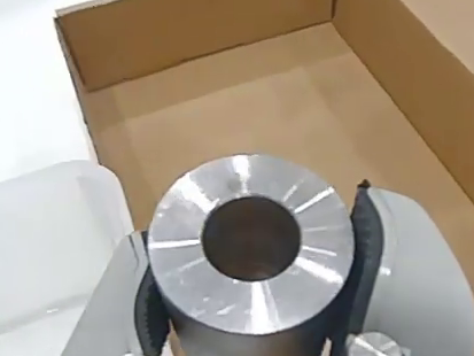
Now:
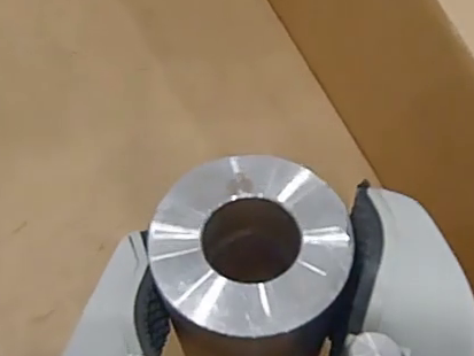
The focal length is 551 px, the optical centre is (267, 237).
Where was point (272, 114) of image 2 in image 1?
[440, 209]
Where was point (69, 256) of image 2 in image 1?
hidden
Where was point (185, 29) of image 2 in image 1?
[392, 168]
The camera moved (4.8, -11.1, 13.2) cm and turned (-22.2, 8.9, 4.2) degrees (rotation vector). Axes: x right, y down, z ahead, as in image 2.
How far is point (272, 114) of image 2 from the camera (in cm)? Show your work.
In image 1: (440, 209)
Lens distortion: small
Corrected for the turn = (440, 209) rotated by (22.2, -8.9, -4.2) degrees = (351, -27)
Parallax in y = -27 − 114 = -141 px
Pixels from centre = -27 − 237 = -264 px
Depth = (focal length × move down − pixels from centre × move ahead) ÷ parallax = (551 × (-11.1) − (-264) × 13.2) ÷ (-141) = (-6116.1 − (-3484.8)) ÷ (-141) = -2631.3 ÷ (-141) = 18.7 cm
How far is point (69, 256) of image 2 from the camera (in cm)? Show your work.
In image 1: hidden, so can't triangulate
Depth ≈ 17.1 cm
